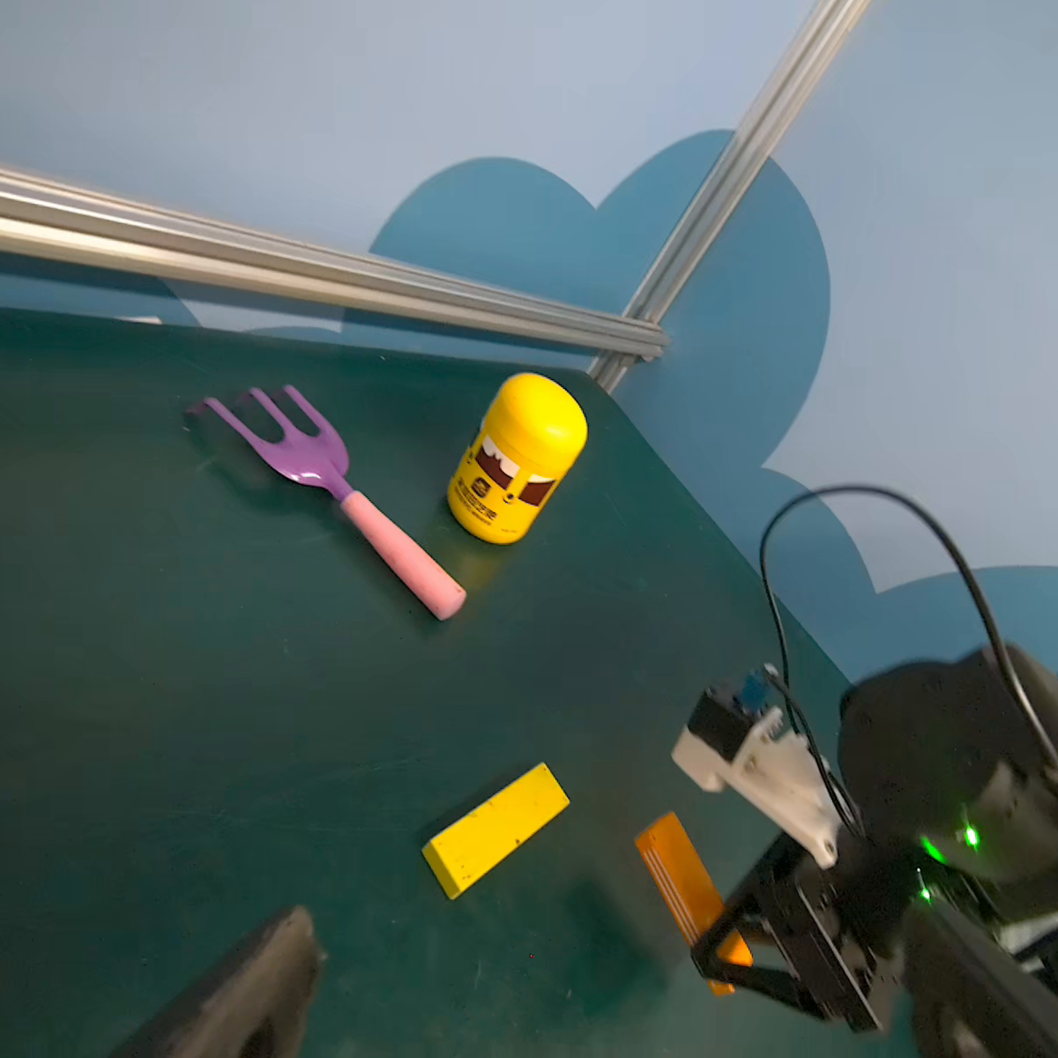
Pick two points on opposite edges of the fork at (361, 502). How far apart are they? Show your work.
Physical size ≈ 17.9 cm
Edges: (267, 412), (464, 600)
Size in the image = √((464 − 267)² + (600 − 412)²) = 272 px
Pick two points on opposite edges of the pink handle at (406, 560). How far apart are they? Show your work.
Physical size ≈ 10.0 cm
Edges: (344, 499), (457, 610)
Size in the image = √((457 − 344)² + (610 − 499)²) = 158 px
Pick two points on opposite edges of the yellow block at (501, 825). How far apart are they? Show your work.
Physical size ≈ 8.2 cm
Edges: (435, 874), (559, 785)
Size in the image = √((559 − 435)² + (874 − 785)²) = 153 px
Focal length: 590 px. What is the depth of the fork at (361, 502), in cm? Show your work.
Depth = focal length × physical size ÷ size in the image = 590 × 17.9 ÷ 272 = 38.8 cm
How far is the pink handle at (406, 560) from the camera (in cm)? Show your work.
Depth = focal length × physical size ÷ size in the image = 590 × 10.0 ÷ 158 = 37.3 cm
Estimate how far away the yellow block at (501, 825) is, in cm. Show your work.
Depth = focal length × physical size ÷ size in the image = 590 × 8.2 ÷ 153 = 31.6 cm
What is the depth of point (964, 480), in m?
0.619
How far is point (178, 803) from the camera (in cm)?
25.3
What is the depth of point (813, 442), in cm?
69.3
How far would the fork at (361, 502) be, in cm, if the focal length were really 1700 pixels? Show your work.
Depth = focal length × physical size ÷ size in the image = 1700 × 17.9 ÷ 272 = 111.9 cm
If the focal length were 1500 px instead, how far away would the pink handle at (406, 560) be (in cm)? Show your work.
Depth = focal length × physical size ÷ size in the image = 1500 × 10.0 ÷ 158 = 94.9 cm
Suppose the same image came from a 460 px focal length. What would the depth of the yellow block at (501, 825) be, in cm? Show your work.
Depth = focal length × physical size ÷ size in the image = 460 × 8.2 ÷ 153 = 24.7 cm
